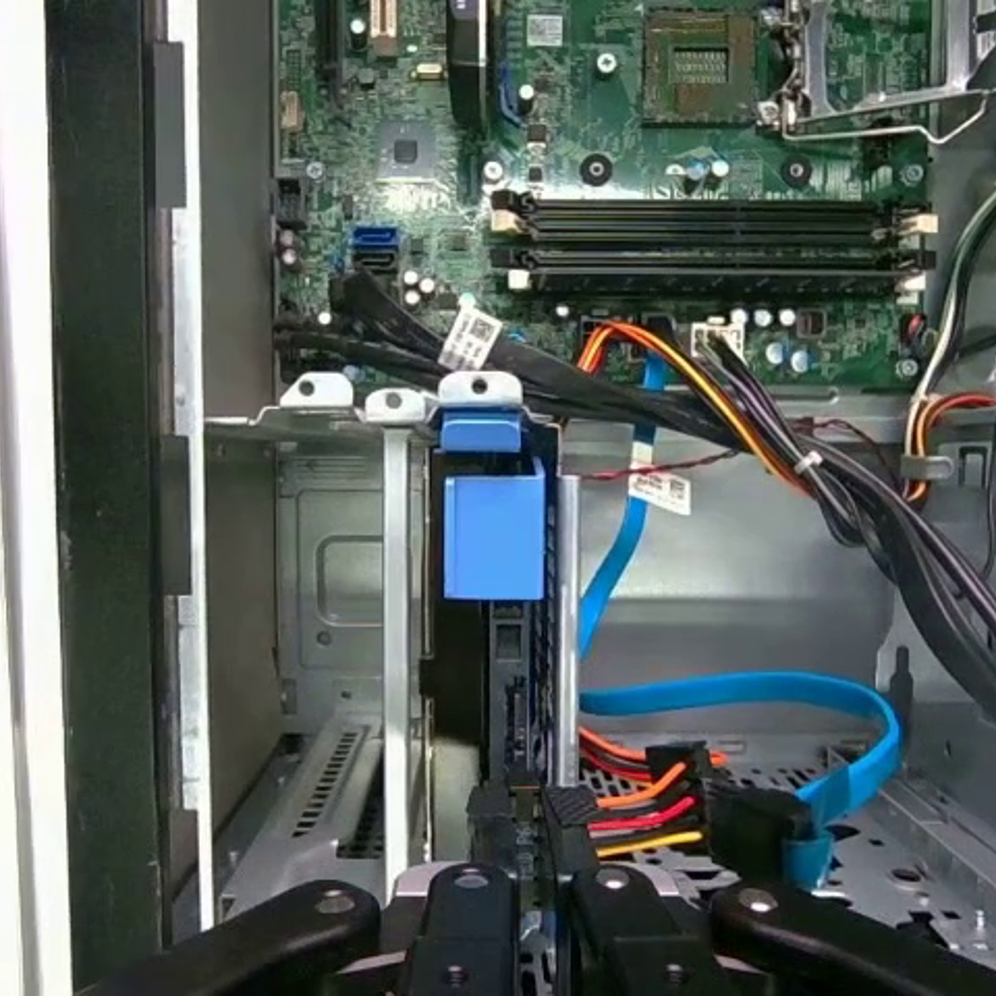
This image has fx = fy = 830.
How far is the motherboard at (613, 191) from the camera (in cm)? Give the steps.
Physical size ≈ 24.3 cm
Edges: (277, 188), (926, 195)
Size in pixels = √((926 - 277)² + (195 - 188)²) = 649 px
Distance from the camera = focal length · physical size / size in pixels = 830 · 24.3 / 649 = 31.1 cm
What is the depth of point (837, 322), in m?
0.31
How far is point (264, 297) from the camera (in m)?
0.29
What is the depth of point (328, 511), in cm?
32.9
